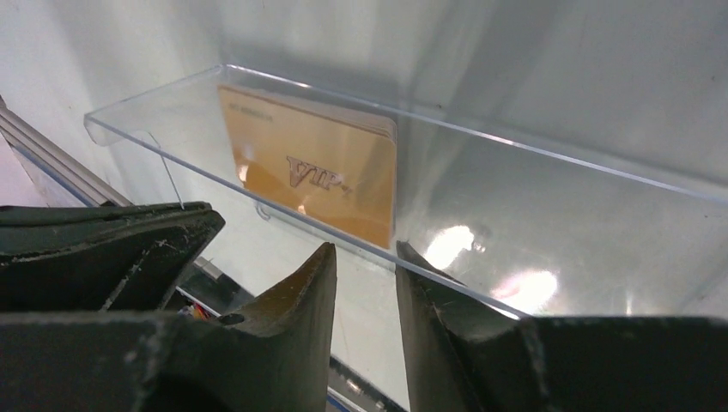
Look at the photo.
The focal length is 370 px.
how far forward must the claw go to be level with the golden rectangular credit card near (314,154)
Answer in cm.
Roughly 2.7 centimetres.
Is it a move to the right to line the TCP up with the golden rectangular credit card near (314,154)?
No.
